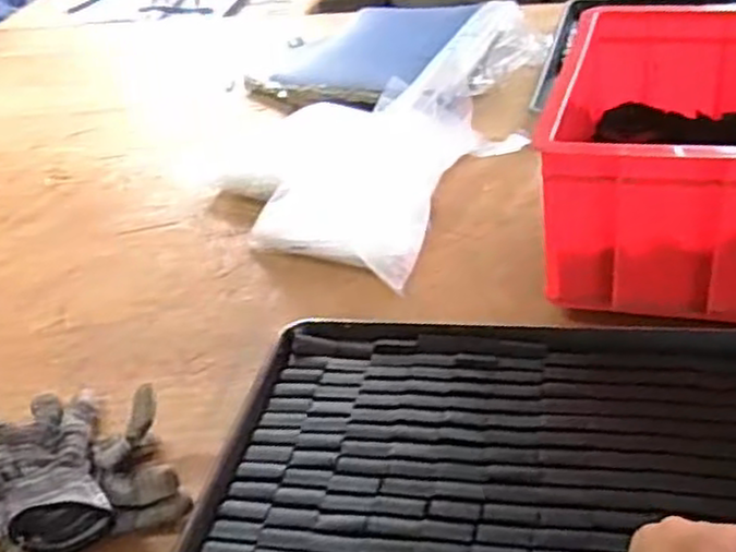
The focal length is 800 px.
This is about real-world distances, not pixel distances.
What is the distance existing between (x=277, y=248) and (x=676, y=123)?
1.357ft

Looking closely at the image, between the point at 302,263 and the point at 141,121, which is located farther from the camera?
the point at 141,121

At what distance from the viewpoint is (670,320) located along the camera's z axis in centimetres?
59.6

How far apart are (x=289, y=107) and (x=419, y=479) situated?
65.3cm

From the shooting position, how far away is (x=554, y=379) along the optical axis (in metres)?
0.563

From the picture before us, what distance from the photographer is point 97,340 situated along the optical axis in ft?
2.329

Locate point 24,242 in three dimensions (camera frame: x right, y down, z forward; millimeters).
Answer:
(-358, -34, 875)

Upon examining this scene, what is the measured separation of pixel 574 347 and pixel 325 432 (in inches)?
7.63

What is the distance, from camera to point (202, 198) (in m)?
0.881

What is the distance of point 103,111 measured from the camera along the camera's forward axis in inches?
43.99

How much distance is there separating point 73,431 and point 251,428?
0.124m

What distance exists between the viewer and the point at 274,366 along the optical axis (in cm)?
61.7

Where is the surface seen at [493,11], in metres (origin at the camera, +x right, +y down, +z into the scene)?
(0.180, -0.372, 1.126)

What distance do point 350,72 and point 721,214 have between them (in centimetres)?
68.6

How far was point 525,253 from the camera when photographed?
2.359 feet

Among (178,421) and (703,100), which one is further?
(703,100)

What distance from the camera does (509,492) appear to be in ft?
1.580

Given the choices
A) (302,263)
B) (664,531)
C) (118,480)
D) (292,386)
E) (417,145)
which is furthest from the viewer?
(417,145)

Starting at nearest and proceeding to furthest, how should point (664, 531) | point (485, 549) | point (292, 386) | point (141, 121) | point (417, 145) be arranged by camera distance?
point (664, 531) < point (485, 549) < point (292, 386) < point (417, 145) < point (141, 121)

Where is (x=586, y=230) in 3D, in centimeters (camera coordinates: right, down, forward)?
(16.5, -3.4, 58.9)

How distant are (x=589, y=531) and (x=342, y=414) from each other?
0.623 feet

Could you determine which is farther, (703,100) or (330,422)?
(703,100)

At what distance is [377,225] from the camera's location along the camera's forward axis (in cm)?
73.5
